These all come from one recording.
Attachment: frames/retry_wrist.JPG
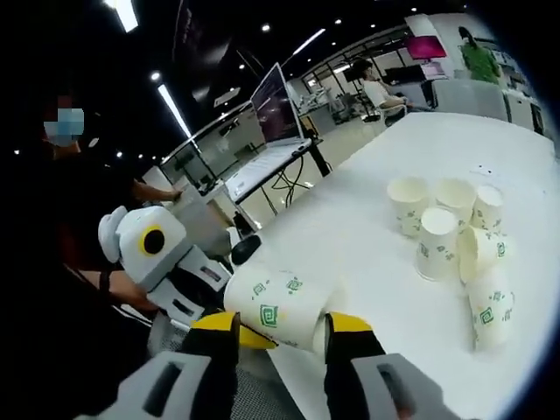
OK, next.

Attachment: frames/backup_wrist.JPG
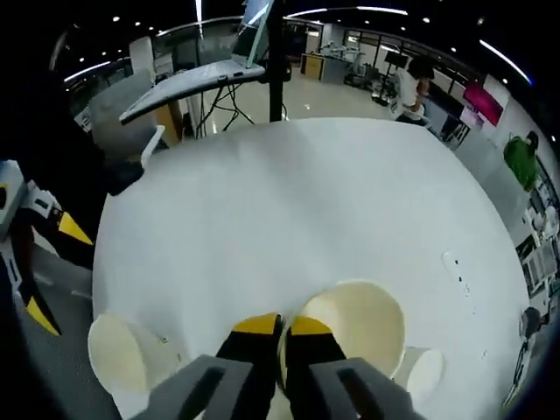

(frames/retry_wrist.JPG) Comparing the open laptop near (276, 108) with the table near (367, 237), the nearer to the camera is the table.
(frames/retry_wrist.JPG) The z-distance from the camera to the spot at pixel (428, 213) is 17.9 cm.
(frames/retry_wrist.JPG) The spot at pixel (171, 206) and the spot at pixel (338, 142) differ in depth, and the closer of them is the spot at pixel (171, 206).
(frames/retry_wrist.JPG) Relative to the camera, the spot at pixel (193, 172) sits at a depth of 487.3 cm.
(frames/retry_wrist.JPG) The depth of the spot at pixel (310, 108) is 435.7 cm.
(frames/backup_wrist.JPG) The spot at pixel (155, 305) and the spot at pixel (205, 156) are 28.5 cm apart.
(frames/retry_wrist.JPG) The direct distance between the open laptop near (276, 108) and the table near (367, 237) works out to 45.7 cm.
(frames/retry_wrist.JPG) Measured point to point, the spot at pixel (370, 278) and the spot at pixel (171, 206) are 111.2 cm apart.
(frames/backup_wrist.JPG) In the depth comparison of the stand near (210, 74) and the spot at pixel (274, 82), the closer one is the stand near (210, 74).
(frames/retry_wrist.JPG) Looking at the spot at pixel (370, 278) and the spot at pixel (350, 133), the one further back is the spot at pixel (350, 133).
